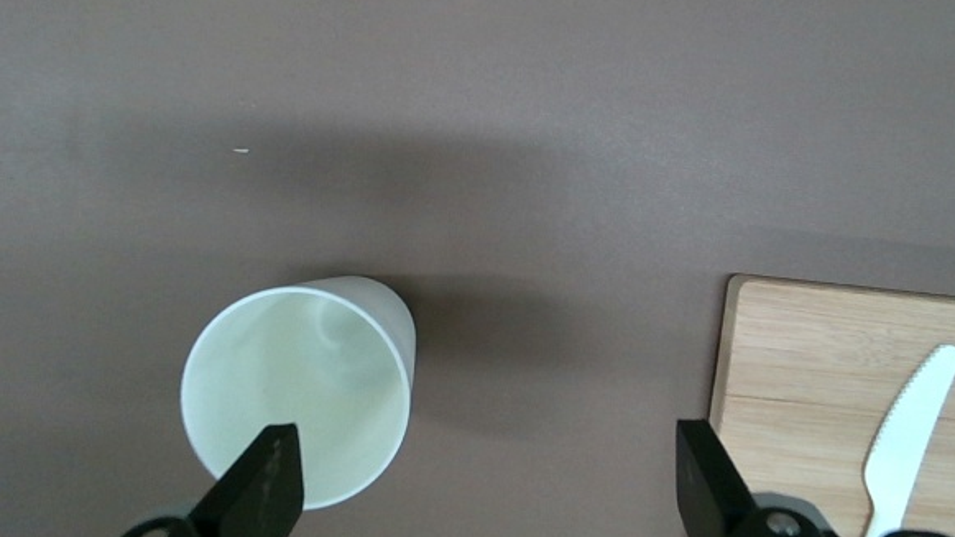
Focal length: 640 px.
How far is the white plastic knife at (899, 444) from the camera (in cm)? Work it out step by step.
True span ~ 2.3 cm
Edge pixels: (877, 436), (925, 454)
Span in the image = sqrt((925 - 877)**2 + (454 - 436)**2) = 51 px
Distance = focal length * true span / span in the image = 640 * 2.3 / 51 = 28.9 cm
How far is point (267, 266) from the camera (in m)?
0.287
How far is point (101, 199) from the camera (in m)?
0.283
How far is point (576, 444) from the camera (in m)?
0.294
